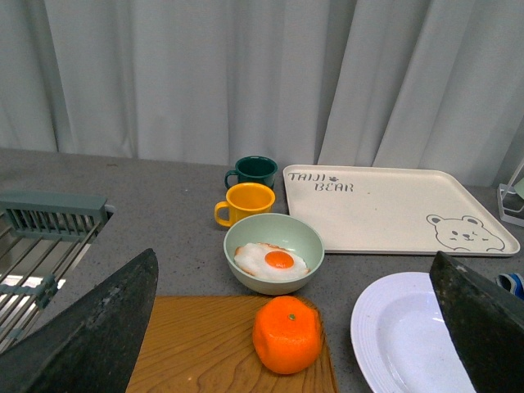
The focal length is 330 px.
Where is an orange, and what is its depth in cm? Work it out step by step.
Pixel: (287, 334)
Edge pixels: (252, 335), (321, 335)
Span in pixels = 321 - 252 = 69 px
Real span ≈ 7.0 cm
Depth = focal length · real span / span in pixels = 330 · 7.0 / 69 = 33.5 cm
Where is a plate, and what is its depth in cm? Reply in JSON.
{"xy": [401, 336], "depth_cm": 39.0}
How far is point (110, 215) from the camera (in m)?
0.608
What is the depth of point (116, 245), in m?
0.505
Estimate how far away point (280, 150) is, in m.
0.708
